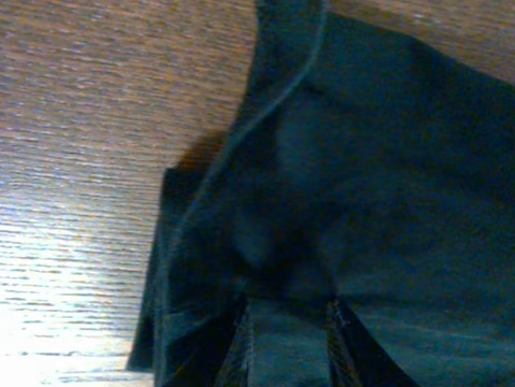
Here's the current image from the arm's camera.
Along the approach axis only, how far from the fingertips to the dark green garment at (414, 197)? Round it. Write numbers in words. Three centimetres
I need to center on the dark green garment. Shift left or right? Right
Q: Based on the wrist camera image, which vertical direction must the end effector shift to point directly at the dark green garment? Up
